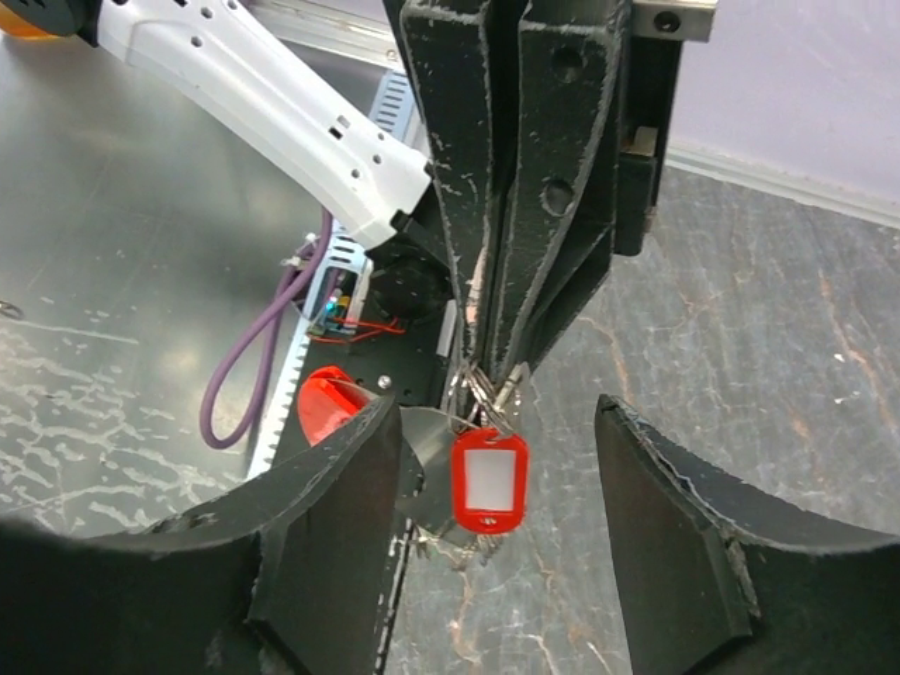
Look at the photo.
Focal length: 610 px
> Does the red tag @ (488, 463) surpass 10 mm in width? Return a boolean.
true
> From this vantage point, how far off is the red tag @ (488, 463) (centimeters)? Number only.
17.4
